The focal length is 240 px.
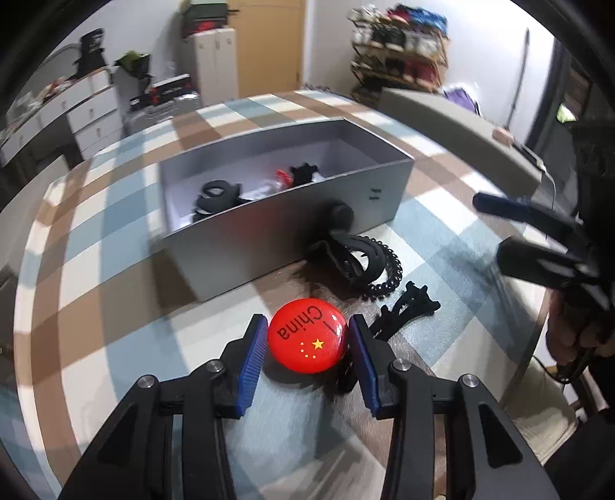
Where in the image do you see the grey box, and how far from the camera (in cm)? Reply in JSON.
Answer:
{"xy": [269, 230], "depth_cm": 13.4}

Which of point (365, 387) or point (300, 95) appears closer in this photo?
point (365, 387)

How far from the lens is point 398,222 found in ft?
0.676

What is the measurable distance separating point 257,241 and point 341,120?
15.7 cm

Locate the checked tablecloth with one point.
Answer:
(96, 246)

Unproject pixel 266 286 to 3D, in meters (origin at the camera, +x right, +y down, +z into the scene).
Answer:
(-0.028, 0.016, 0.158)

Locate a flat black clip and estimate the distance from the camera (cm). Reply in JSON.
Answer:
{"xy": [407, 307], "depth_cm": 14.7}

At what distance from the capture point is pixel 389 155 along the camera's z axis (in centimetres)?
17.7

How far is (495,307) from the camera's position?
6.06 inches

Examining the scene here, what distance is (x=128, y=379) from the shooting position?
0.107 m

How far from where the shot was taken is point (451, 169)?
294mm

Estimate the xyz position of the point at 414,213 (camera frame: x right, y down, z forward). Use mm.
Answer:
(105, -49, 216)

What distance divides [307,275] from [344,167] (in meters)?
0.137

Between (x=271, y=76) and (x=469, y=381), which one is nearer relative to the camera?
(x=469, y=381)

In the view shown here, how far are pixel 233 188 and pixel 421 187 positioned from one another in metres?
0.209

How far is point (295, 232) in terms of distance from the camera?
0.146 m

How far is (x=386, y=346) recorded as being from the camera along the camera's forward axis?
9.0cm

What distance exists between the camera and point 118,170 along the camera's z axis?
0.260m

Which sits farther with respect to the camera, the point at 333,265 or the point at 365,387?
the point at 333,265

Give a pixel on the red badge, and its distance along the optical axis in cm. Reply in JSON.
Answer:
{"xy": [308, 335], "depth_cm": 11.4}

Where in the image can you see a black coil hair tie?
(388,275)

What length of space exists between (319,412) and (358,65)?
5.999ft
